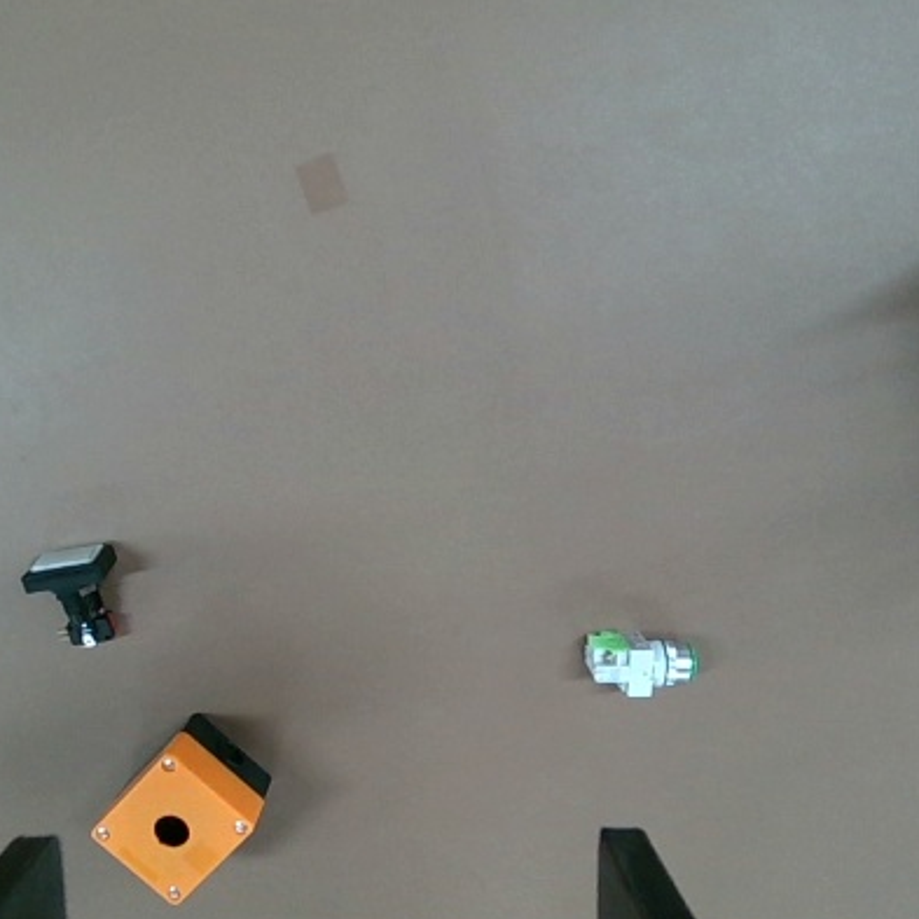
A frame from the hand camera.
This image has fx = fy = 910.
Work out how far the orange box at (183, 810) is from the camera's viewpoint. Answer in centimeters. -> 54.2 centimeters
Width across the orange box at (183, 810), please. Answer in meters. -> 0.094 meters
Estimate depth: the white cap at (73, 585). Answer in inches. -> 21.7 inches
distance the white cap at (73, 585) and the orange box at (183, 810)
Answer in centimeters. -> 15.1 centimeters
